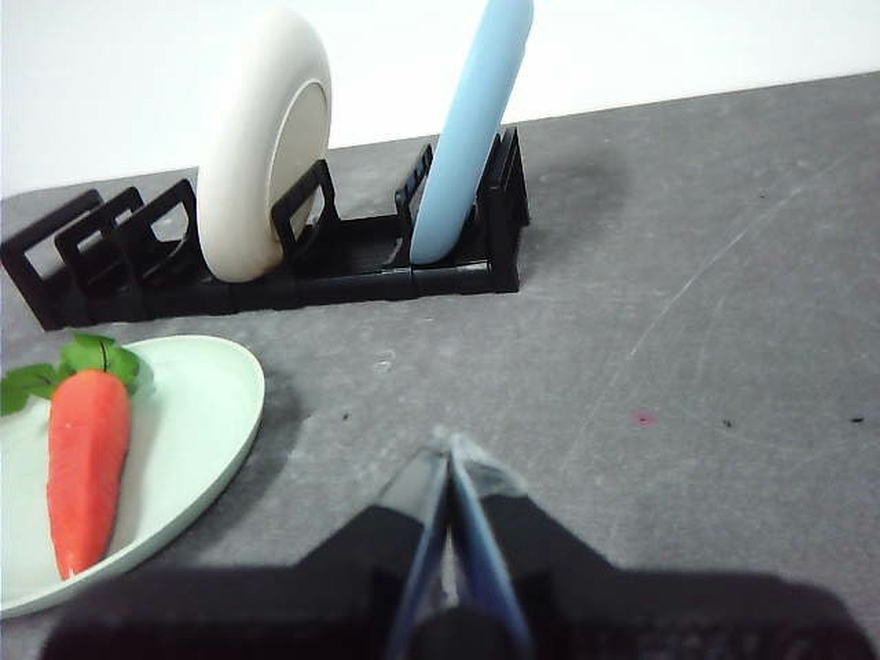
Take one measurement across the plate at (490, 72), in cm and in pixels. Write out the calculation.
True size ≈ 2.9 cm
Edge pixels: (446, 122), (493, 138)
Apparent size = √((493 − 446)² + (138 − 122)²) = 50 px
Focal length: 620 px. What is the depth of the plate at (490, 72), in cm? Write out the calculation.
Distance from the camera = focal length × true size ÷ apparent size = 620 × 2.9 ÷ 50 = 36.0 cm
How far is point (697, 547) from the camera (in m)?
0.237
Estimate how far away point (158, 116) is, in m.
0.835
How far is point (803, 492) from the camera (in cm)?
24.6
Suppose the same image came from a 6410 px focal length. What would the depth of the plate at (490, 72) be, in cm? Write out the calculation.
Distance from the camera = focal length × true size ÷ apparent size = 6410 × 2.9 ÷ 50 = 371.8 cm
